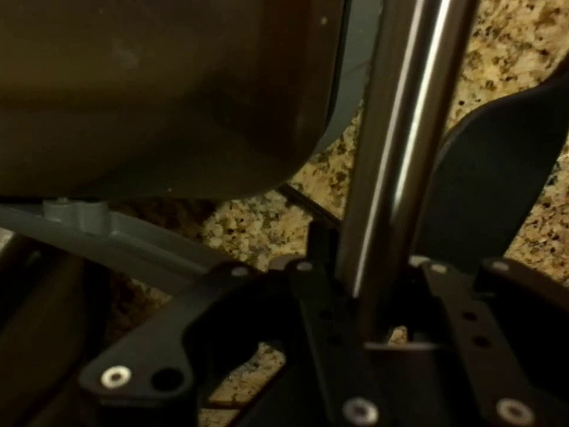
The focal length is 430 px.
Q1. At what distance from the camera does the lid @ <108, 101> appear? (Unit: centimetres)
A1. Around 15.0 cm.

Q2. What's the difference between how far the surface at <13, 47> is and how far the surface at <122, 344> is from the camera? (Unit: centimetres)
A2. 4.5 cm, approximately.

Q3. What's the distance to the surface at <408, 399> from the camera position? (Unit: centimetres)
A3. 8.4 cm from the camera.

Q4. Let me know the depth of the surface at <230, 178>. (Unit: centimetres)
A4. The depth is 18.5 cm.

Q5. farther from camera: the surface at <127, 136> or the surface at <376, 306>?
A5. The surface at <127, 136>, it's more distant.

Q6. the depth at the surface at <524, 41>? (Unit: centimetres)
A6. 30.5 cm from the camera.

